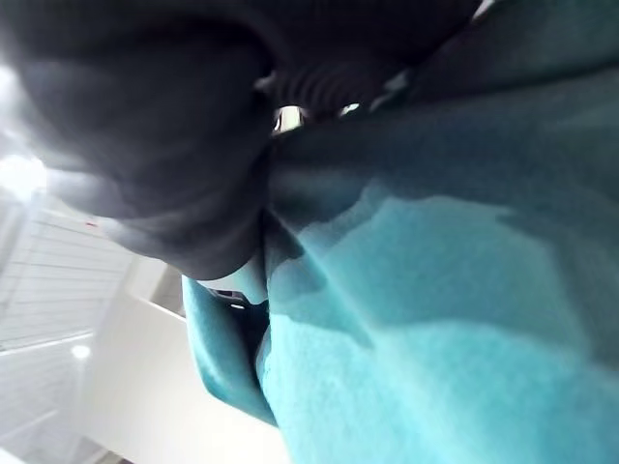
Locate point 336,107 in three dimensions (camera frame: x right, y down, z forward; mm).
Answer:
(9, -32, 70)

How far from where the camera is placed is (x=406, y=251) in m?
0.07

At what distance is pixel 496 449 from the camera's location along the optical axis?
54mm

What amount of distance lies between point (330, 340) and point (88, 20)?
0.239 feet

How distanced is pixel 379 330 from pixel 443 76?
0.193 feet

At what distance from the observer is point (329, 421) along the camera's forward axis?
81mm

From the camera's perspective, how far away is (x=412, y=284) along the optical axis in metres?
0.06

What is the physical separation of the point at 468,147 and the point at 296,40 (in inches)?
1.63

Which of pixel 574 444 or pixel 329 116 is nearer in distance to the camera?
pixel 574 444

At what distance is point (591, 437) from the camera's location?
0.154 feet

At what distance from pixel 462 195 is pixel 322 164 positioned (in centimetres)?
3.2

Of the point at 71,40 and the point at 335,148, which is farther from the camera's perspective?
the point at 335,148

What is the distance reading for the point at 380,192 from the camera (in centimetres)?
6.9

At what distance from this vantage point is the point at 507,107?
6.0cm

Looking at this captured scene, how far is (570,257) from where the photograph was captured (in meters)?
0.05

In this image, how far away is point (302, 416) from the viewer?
0.09 metres

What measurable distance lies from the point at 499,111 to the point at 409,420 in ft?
0.23

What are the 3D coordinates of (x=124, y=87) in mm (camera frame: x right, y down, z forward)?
(-23, -21, 39)

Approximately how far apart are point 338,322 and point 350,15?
0.215 ft

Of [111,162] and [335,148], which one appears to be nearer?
[111,162]

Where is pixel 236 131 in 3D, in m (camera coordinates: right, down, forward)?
(-0.012, -0.021, 0.056)
